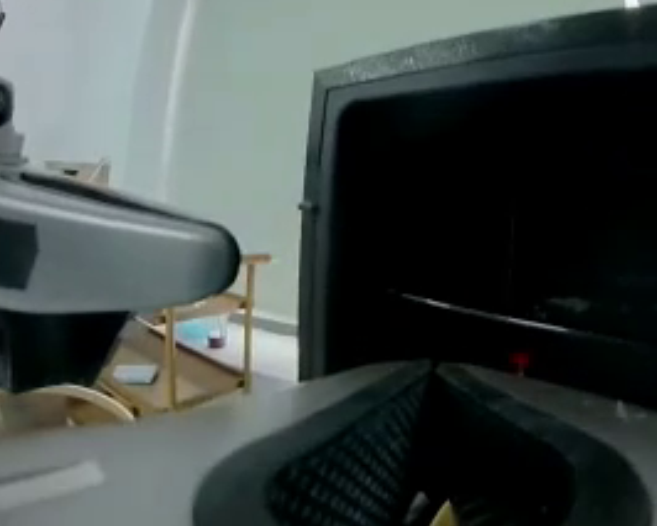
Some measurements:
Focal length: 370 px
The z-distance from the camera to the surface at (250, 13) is 52.5 inches.
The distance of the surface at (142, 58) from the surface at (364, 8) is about 36.7 inches.
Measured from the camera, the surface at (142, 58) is 53.9 inches away.
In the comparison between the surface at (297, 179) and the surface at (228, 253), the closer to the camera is the surface at (228, 253).
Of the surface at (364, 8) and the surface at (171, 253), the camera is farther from the surface at (364, 8).
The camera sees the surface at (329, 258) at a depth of 11.1 inches.
